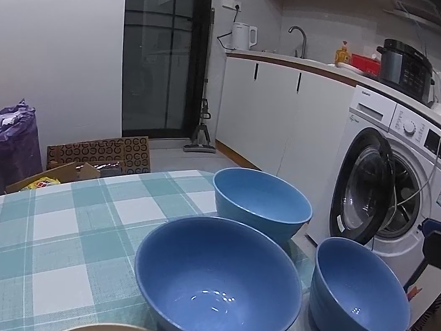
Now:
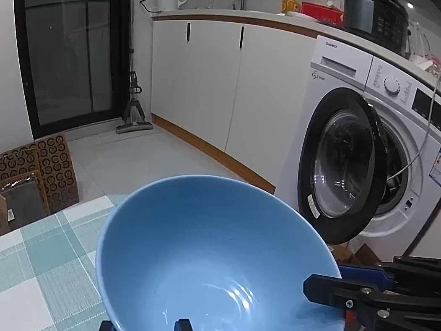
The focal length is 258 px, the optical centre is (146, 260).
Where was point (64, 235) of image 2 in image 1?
[170, 181]
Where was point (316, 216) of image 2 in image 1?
[341, 230]
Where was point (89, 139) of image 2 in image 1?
[159, 151]
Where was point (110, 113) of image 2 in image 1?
[180, 132]
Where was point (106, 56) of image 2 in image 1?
[184, 81]
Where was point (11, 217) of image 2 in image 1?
hidden
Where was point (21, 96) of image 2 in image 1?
[118, 98]
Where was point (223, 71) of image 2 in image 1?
[281, 109]
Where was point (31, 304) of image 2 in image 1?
[149, 207]
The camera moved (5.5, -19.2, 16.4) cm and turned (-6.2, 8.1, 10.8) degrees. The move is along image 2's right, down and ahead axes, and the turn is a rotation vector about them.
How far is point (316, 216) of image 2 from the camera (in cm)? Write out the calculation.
Same point in image 1: (341, 230)
Lens distortion: too large to triangulate
Depth ≈ 67.1 cm
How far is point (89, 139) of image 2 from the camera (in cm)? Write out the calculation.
Same point in image 1: (159, 151)
Lens distortion: too large to triangulate
Depth ≈ 159.5 cm
